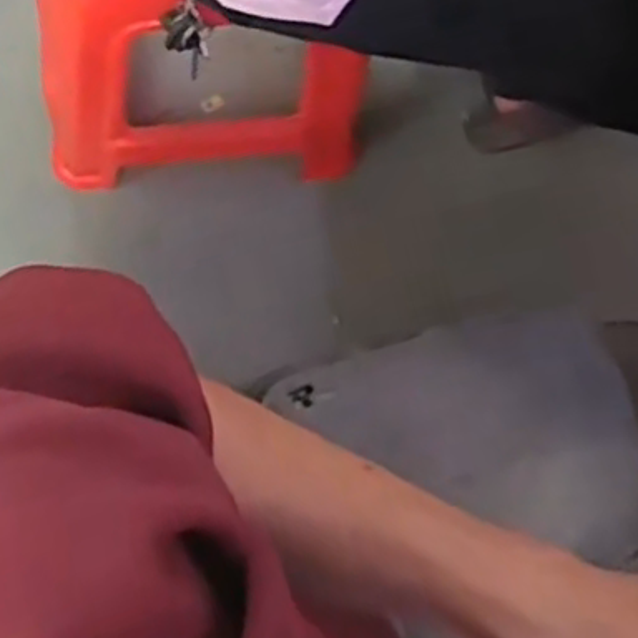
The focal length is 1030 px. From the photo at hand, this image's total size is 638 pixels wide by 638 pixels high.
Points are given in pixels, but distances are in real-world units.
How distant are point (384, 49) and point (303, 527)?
508 millimetres

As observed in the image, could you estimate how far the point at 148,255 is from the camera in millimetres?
1249

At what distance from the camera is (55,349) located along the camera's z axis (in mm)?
282

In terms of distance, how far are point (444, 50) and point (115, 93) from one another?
32.5 cm

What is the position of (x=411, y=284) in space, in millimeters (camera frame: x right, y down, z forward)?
(104, -44, 1249)

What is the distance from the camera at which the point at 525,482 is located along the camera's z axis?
1.993 ft

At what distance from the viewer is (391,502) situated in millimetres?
402

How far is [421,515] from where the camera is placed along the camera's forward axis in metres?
0.398

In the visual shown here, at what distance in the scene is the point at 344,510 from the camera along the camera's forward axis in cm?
39.5

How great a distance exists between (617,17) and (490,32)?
0.089 meters

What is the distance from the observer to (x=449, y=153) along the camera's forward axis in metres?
1.221

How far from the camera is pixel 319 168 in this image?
3.646 feet

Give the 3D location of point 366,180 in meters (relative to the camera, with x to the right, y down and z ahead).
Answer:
(0.054, -0.166, 1.234)

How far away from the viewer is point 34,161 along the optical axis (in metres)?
1.192

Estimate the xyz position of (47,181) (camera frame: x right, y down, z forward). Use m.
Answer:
(-0.327, -0.164, 1.199)

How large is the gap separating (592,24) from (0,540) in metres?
0.664
